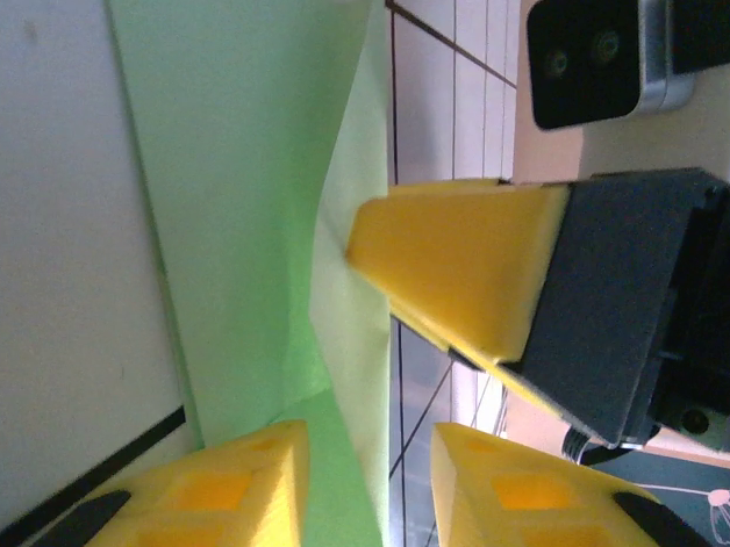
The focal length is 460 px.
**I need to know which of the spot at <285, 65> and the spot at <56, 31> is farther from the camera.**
The spot at <285, 65>.

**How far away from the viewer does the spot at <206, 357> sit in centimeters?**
About 9.7 centimetres.

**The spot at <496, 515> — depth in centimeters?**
About 5.9 centimetres.

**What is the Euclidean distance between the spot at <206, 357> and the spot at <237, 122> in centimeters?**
About 5.1 centimetres.

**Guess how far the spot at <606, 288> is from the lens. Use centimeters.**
About 8.6 centimetres.

